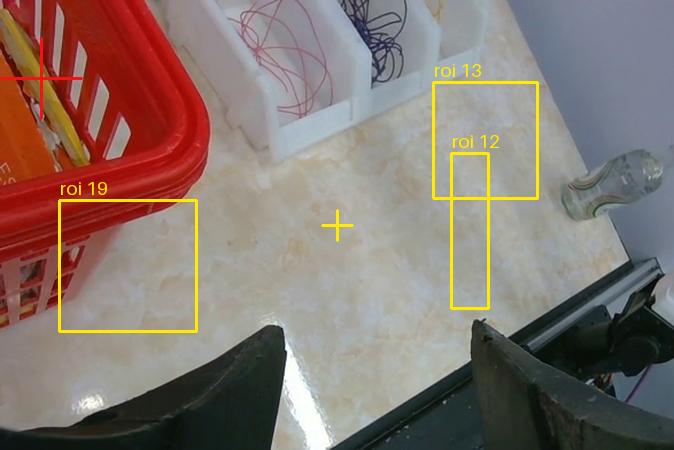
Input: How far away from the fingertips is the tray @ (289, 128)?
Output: 30.5 centimetres
